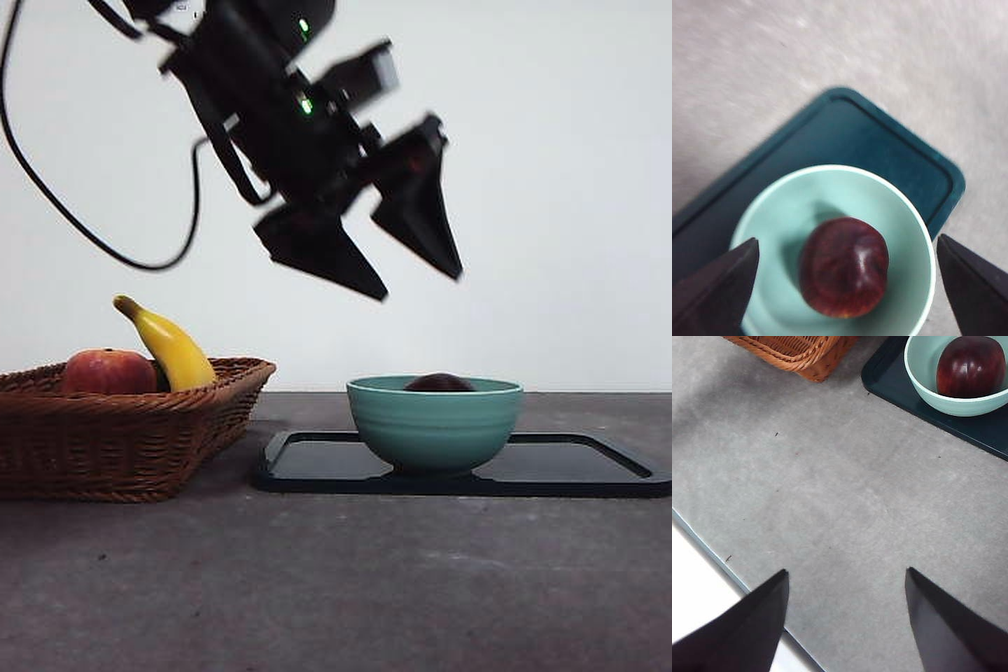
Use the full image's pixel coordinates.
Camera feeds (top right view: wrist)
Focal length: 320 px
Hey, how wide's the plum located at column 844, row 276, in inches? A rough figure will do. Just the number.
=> 2
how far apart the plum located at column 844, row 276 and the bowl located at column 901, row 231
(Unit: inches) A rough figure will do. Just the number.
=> 2
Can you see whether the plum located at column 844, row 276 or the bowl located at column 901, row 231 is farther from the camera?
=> bowl
